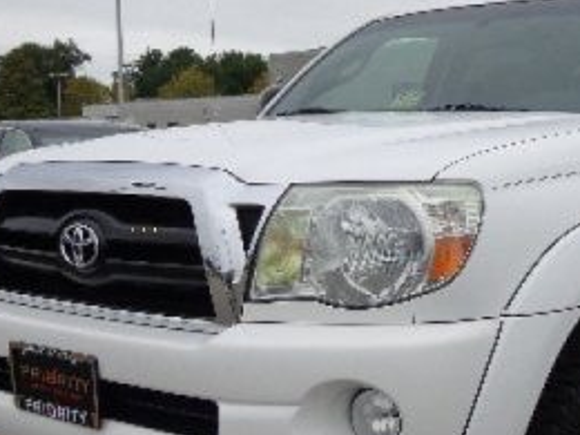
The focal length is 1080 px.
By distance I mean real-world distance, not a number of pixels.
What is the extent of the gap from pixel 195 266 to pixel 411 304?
1.62 feet

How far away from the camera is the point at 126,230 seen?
250cm

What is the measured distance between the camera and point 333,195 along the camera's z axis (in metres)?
2.25

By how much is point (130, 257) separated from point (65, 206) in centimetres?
30

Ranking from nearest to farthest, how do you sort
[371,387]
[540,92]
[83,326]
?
[371,387], [83,326], [540,92]

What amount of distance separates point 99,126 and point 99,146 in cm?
756

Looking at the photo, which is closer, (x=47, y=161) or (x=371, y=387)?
(x=371, y=387)

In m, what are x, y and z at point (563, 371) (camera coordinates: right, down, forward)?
(0.61, 0.34, 2.37)

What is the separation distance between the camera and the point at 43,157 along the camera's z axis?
2863 millimetres

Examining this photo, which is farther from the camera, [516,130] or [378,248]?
[516,130]

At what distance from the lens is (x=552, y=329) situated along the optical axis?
225 cm

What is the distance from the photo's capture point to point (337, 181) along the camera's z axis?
2.26 metres

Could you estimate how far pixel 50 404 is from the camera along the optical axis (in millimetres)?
2607

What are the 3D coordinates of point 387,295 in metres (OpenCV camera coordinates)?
(0.20, 0.16, 2.18)

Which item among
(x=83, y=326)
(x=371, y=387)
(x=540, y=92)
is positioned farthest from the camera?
(x=540, y=92)

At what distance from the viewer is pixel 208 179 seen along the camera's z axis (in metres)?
2.37

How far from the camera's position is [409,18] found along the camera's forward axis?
13.4 feet

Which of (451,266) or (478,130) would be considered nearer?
(451,266)

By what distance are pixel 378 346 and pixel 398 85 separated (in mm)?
1705

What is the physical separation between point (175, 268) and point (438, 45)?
1.68 meters

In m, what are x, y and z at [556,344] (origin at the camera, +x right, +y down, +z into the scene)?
(0.57, 0.27, 2.26)

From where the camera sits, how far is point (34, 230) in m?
2.75

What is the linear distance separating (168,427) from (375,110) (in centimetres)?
151
